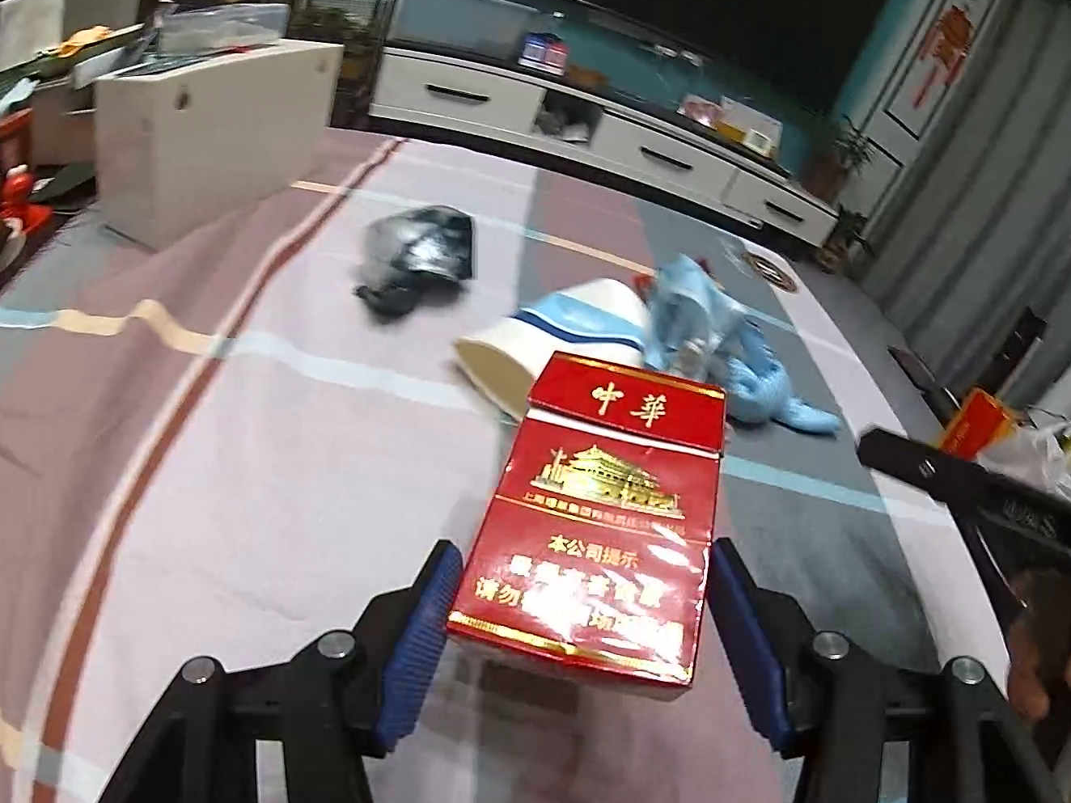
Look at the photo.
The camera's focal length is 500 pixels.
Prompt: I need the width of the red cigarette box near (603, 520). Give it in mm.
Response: 53mm wide.

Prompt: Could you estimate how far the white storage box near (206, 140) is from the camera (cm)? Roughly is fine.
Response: That's 21cm.

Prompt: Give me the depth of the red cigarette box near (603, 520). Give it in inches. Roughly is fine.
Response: Looks like 4in.

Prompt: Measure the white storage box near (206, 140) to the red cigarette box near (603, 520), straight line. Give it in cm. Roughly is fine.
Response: Just about 33cm.

